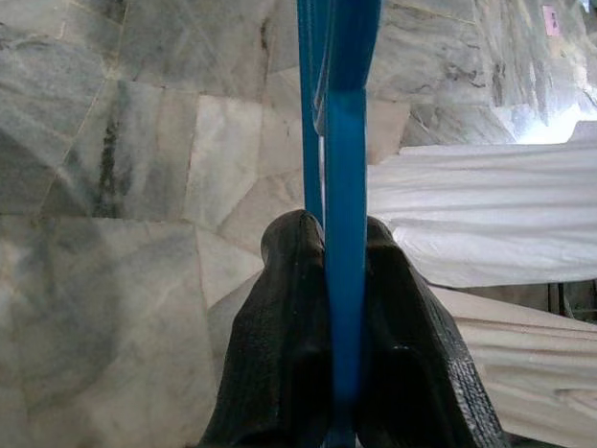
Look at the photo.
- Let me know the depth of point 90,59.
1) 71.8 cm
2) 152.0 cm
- 1)
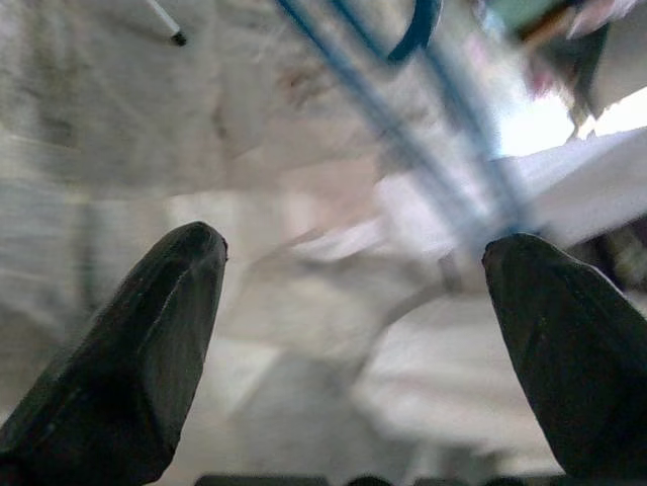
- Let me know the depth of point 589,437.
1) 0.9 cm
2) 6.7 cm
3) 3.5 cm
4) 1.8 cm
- 2)
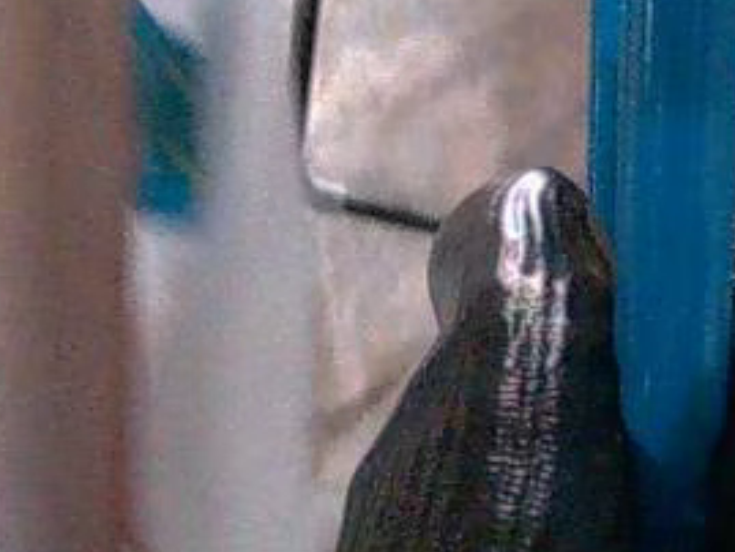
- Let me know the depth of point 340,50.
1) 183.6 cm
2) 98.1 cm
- 2)
